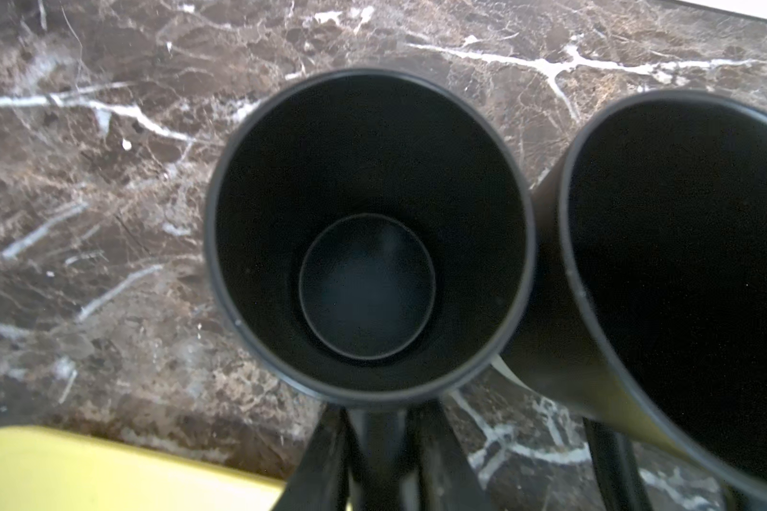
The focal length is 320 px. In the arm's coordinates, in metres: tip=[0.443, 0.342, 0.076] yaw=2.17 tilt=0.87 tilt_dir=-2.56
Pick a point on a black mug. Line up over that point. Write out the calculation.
Black mug: pixel (678, 334)
Going straight down, the gripper lands at: (378, 403)
Error right in the picture ≈ 0.115 m
Error up in the picture ≈ 0.020 m
Picture right, in the arm's axes = (cos(yaw), sin(yaw)) = (cos(2.17), sin(2.17)) = (-0.564, 0.826)
Picture up, in the arm's axes = (-sin(yaw), cos(yaw)) = (-0.826, -0.564)
Move = error right × picture right + error up × picture up = 0.115 × (-0.564, 0.826) + 0.020 × (-0.826, -0.564) = (-0.081, 0.084) m
New position = tip + move = (0.443, 0.342) + (-0.081, 0.084) = (0.362, 0.426) m
Distance to move = √((-0.081)² + 0.084²) = 0.117 m
Lined up already (within 0.02 m)? 0.117 ≥ 0.02, so no
